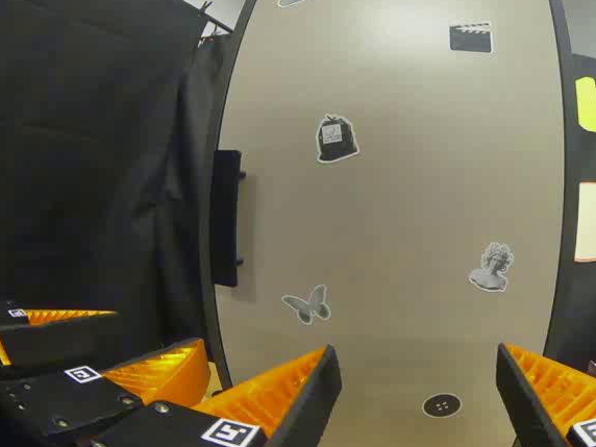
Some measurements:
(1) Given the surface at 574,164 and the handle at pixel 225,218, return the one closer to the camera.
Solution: the surface at 574,164
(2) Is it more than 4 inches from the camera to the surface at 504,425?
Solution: yes
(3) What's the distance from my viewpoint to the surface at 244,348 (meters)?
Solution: about 0.376 meters
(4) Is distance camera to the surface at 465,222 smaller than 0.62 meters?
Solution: yes
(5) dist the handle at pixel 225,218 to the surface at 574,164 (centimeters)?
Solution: about 33.9 centimeters
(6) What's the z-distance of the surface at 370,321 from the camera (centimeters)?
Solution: about 31.3 centimeters
